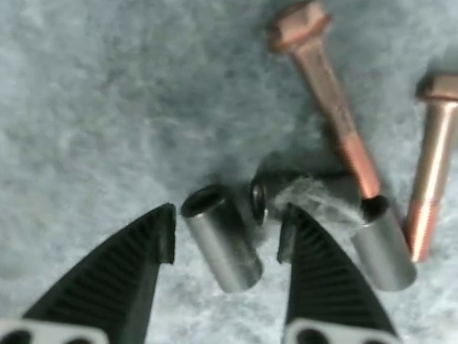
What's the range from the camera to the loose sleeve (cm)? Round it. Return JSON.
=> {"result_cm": 12}
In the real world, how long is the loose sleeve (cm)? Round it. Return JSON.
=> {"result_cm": 4}
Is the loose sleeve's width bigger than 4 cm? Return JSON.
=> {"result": false}
